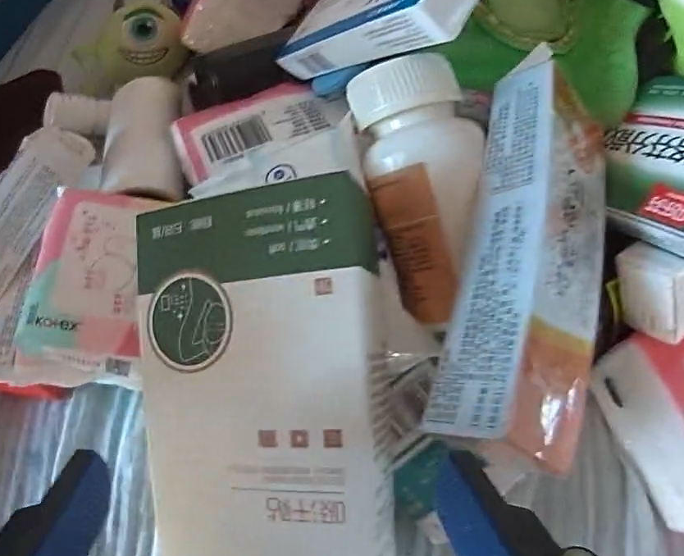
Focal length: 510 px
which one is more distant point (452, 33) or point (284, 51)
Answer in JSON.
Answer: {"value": "point (284, 51)"}
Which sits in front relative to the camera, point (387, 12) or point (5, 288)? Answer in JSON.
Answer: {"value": "point (387, 12)"}
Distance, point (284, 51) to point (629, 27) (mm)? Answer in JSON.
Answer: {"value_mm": 177}
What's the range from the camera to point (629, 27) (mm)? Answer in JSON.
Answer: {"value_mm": 200}
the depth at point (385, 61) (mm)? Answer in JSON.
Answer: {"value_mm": 177}
